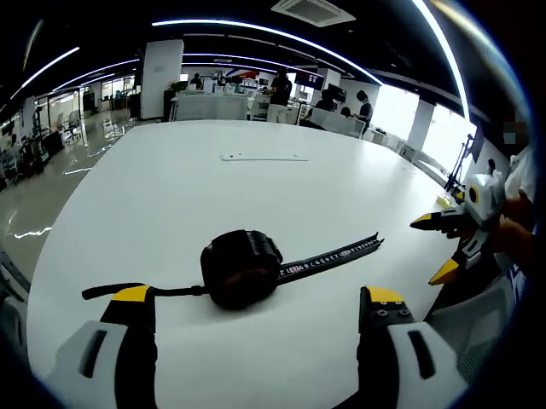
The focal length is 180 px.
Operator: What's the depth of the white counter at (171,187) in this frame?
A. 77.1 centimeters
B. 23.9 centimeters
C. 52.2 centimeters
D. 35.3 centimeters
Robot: D. 35.3 centimeters
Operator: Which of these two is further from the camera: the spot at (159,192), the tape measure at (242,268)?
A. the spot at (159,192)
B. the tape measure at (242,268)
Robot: A. the spot at (159,192)
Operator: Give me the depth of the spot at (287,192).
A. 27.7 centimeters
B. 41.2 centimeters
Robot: B. 41.2 centimeters
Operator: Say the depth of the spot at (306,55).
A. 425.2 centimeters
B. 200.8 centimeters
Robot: A. 425.2 centimeters
